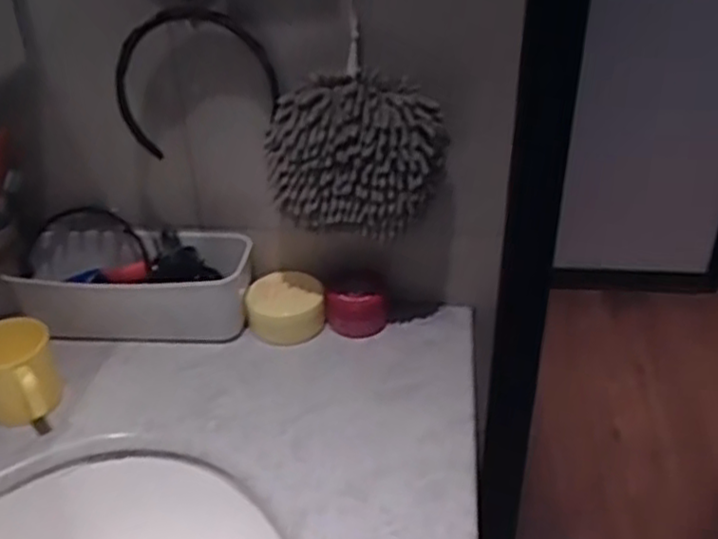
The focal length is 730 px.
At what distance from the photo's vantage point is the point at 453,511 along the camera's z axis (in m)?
0.60

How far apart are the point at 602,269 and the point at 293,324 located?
5.207ft

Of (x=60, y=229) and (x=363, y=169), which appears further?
(x=60, y=229)

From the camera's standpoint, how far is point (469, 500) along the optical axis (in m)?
0.61

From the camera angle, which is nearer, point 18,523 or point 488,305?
point 18,523

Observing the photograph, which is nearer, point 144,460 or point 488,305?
point 144,460

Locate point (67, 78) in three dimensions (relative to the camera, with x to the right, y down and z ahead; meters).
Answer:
(-0.289, -0.190, 0.722)

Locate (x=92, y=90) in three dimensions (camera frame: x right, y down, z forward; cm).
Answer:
(-26.2, -17.6, 71.4)

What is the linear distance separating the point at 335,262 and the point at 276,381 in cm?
14.8

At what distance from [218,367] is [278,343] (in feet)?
0.24

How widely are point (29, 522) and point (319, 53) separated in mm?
512

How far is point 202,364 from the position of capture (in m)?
0.77

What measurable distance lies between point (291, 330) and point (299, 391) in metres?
0.09

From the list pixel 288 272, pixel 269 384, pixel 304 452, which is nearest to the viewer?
pixel 304 452

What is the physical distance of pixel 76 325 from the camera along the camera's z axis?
2.509 ft

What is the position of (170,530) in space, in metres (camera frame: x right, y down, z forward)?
(-0.178, 0.247, 0.686)

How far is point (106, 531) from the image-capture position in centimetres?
68.7

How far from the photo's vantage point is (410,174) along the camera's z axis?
26.79 inches

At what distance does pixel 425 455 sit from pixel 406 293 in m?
0.22

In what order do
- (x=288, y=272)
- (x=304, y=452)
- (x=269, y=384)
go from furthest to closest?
(x=288, y=272) → (x=269, y=384) → (x=304, y=452)

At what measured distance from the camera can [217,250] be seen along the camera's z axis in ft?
2.67

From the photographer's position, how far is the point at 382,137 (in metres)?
0.65

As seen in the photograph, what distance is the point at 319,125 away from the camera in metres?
0.67
